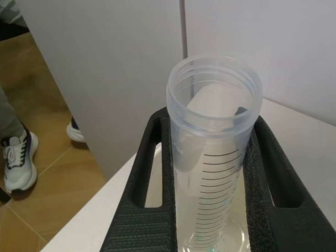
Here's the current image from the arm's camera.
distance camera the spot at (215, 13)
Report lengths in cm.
Close to 29.5 cm.
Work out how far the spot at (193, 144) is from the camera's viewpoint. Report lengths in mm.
I'd say 107 mm.
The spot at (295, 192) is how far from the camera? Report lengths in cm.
8.2 cm or so.
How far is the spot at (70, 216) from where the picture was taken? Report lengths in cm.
The spot at (70, 216) sits about 106.1 cm away.
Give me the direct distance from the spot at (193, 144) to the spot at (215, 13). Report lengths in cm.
I'd say 22.6 cm.
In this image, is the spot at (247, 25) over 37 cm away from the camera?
no
